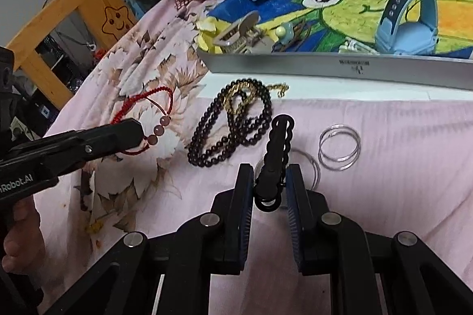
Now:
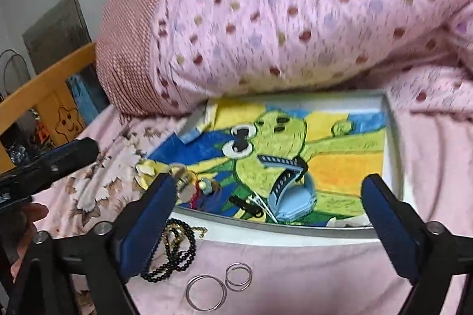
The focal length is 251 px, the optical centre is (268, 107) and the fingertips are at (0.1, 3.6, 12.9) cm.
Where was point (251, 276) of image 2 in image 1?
[359, 145]
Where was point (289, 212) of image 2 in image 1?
[407, 50]
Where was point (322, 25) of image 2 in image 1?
out of view
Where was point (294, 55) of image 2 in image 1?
out of view
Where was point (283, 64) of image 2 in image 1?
out of view
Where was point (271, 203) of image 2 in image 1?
[383, 36]
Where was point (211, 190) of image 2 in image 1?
[292, 38]
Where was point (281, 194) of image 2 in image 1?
[397, 22]
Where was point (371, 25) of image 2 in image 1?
out of view
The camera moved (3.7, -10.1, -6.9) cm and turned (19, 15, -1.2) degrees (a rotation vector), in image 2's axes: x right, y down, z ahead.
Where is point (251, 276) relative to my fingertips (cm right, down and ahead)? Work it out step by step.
Same point in image 1: (359, 145)
Lens distortion: too large to triangulate
Depth by eye ≈ 22.3 cm
Right of the camera ≈ -1.8 cm
Down from the camera ≈ 17.9 cm
Offset = (right, down, depth) - fingertips = (-1.8, 17.9, 22.3) - (0.1, 3.6, 12.9) = (-1.9, 14.3, 9.4) cm
Is that point where the fingertips would close? no
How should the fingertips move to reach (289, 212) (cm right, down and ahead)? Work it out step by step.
Same point in image 1: (407, 50)
Lens distortion: too large to triangulate
Depth by eye ≈ 26.8 cm
Right of the camera ≈ 2.4 cm
Down from the camera ≈ 12.0 cm
Offset = (right, down, depth) - fingertips = (2.4, 12.0, 26.8) - (0.1, 3.6, 12.9) = (2.3, 8.4, 13.9) cm
Is that point where the fingertips would close? no
